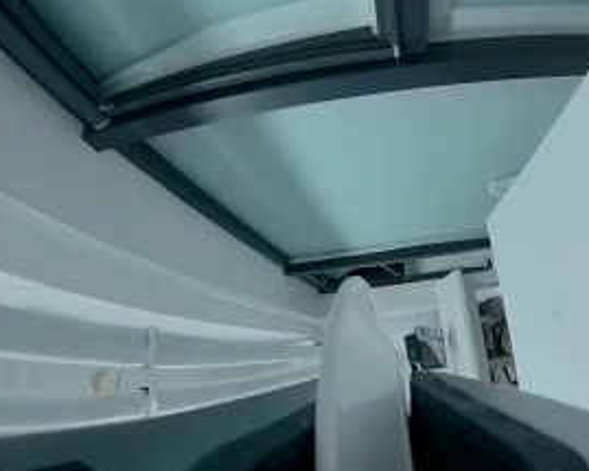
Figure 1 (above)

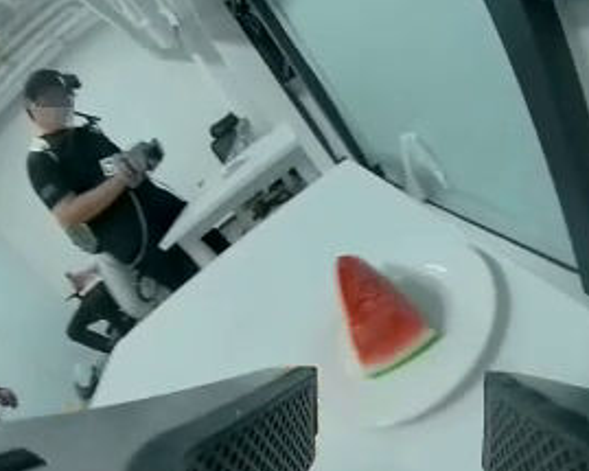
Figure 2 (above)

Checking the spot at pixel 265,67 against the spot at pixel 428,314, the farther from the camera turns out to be the spot at pixel 265,67.
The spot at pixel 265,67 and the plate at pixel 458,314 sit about 280.3 centimeters from each other.
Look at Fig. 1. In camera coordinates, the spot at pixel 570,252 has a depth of 31.4 centimeters.
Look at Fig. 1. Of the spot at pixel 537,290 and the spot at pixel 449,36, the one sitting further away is the spot at pixel 449,36.
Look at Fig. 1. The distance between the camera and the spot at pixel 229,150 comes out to 112.6 centimeters.
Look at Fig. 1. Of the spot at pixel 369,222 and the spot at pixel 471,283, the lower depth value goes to the spot at pixel 471,283.
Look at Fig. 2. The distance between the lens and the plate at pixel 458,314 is 18.5 centimeters.
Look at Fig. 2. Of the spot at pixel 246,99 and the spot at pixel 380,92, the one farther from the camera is the spot at pixel 246,99.
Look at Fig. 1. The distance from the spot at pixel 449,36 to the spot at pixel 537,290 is 59.2 centimeters.
